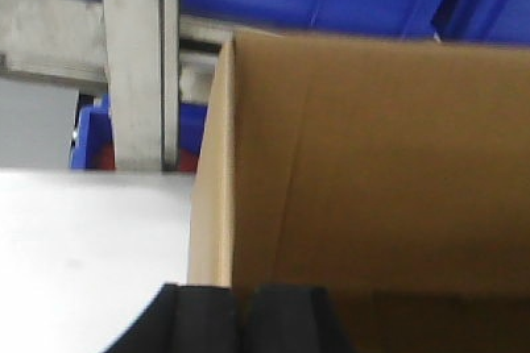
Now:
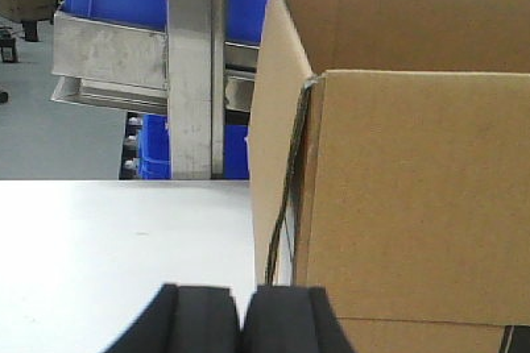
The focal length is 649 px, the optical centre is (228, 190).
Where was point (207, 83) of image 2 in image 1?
[156, 75]
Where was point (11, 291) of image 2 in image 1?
out of view
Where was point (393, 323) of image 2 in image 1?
out of view
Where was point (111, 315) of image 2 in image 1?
out of view
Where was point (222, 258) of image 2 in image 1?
hidden
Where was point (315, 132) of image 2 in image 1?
out of view
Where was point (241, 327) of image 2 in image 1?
on the gripper
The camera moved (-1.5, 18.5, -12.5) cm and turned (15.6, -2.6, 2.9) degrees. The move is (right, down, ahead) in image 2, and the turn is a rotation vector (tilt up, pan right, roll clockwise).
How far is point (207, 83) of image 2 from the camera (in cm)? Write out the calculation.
Match in image 1: (156, 75)
Lens distortion: small
Without the rotation = (156, 75) rotated by (-15.6, 2.6, -2.9) degrees = (185, 256)
Shift in y = 256 - 83 = 173 px
Pixels from centre = 256 - 190 = 66 px
Depth = (focal length × move down - pixels from centre × move ahead) / shift = (649 × 18.5 - 66 × (-12.5)) / 173 = (12006.5 - (-825)) / 173 = 12831.5 / 173 = 74.2 cm
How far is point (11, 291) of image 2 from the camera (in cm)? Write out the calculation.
Match in image 1: out of view, so can't triangulate
Depth ≈ 57.2 cm
